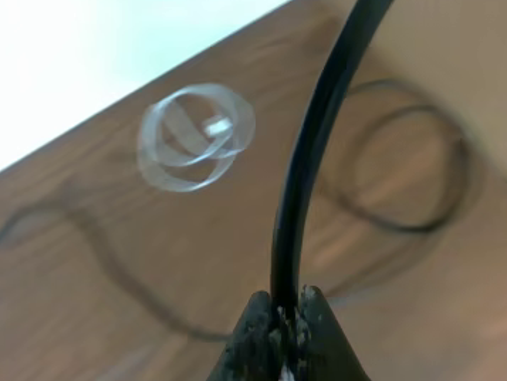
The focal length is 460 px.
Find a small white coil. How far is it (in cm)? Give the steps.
Location: (216, 144)
Edge pixels: (138, 137), (252, 137)
Size in pixels = 252 - 138 = 114 px
Real size ≈ 15.6 cm
Distance from the camera = focal length · real size / size in pixels = 460 · 15.6 / 114 = 62.9 cm
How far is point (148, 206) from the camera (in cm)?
58.8
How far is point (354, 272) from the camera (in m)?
0.55
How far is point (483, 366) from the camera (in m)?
0.50
